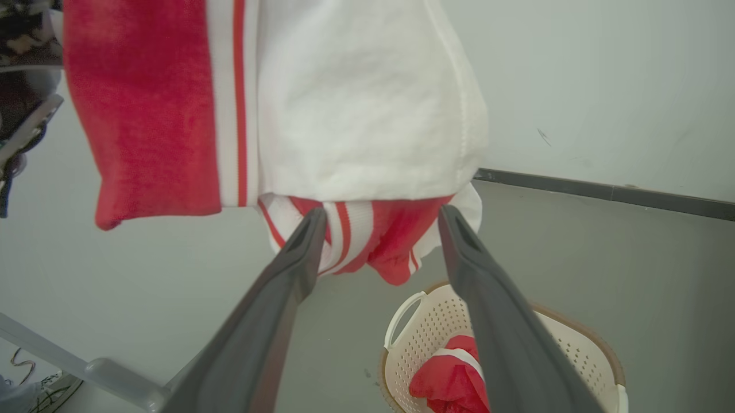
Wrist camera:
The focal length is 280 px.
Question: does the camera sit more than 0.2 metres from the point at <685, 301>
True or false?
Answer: True

